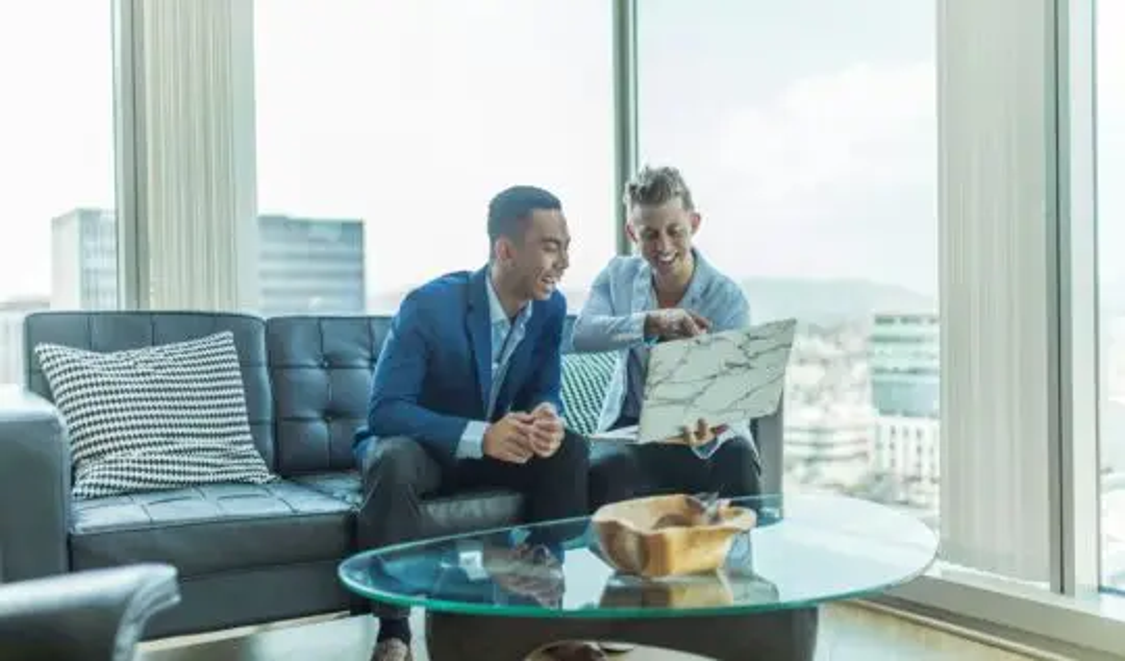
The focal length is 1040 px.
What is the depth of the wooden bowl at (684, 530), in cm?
149.8
